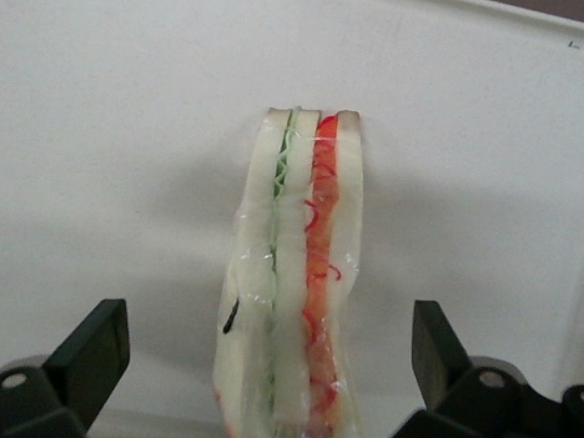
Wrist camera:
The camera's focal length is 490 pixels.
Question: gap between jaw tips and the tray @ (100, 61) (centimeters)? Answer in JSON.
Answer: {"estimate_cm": 14.9}

